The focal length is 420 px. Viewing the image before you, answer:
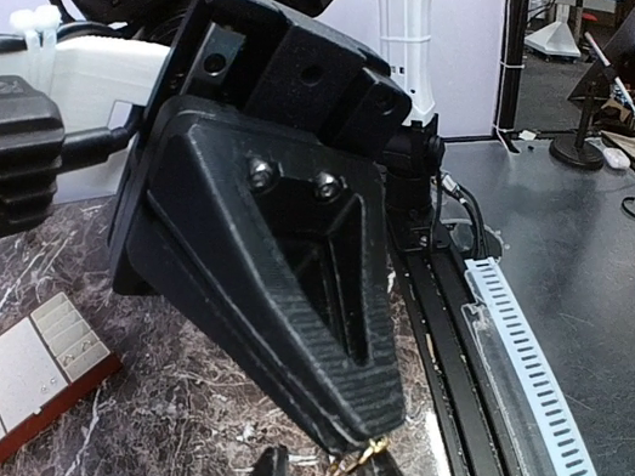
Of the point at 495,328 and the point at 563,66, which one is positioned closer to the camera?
the point at 495,328

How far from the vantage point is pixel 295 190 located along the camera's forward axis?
0.103m

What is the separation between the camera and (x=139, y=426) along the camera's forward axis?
34.3 centimetres

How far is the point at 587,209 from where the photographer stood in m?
0.553

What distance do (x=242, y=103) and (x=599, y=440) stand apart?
0.394m

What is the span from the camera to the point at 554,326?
39.6cm

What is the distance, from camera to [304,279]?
0.387ft

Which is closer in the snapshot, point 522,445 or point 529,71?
point 522,445

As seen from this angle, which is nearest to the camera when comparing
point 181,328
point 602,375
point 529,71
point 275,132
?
point 275,132

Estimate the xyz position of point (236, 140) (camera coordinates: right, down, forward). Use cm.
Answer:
(-1.9, -2.3, 9.4)

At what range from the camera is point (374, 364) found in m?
0.086

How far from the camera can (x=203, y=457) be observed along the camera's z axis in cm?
32.0

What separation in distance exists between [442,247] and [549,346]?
18.6 centimetres

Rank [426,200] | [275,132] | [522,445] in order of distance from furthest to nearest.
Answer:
1. [426,200]
2. [522,445]
3. [275,132]

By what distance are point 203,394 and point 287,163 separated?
13.18 inches

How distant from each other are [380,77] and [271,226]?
0.175 ft

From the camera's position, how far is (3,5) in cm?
51.9

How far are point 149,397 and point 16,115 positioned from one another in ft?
1.212

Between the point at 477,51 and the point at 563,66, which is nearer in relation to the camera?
the point at 477,51

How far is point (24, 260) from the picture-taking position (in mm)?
558

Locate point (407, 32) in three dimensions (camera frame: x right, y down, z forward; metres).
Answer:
(0.094, -0.215, 0.394)

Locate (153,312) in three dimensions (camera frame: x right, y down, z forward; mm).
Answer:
(-194, 88, 462)

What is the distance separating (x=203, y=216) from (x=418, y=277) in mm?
420
